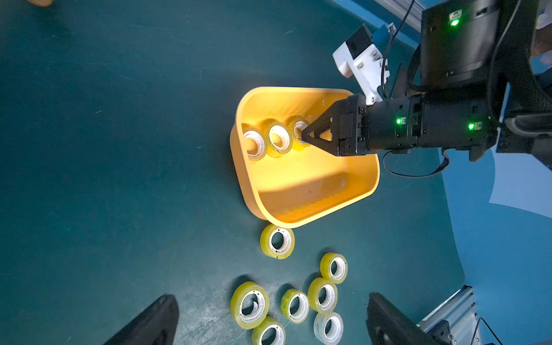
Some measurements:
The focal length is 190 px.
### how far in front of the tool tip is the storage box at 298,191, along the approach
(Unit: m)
~0.211 metres

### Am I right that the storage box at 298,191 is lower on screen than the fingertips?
no

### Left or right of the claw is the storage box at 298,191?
right

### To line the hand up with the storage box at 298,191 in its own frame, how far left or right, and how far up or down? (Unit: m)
right 0.041 metres and down 0.065 metres

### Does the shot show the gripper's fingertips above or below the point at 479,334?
above

